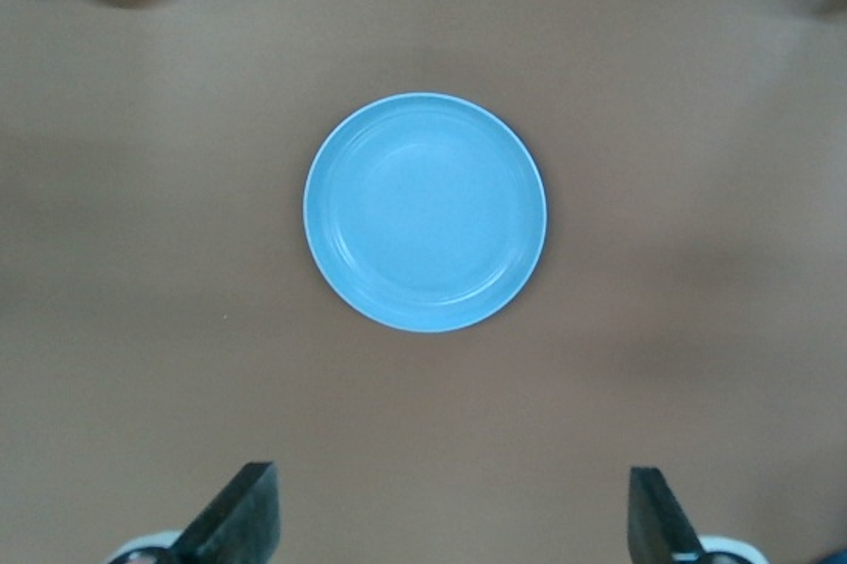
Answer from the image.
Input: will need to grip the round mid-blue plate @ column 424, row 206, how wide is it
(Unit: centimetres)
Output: 20.0 cm
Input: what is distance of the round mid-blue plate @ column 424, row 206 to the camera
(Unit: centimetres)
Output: 50.8 cm
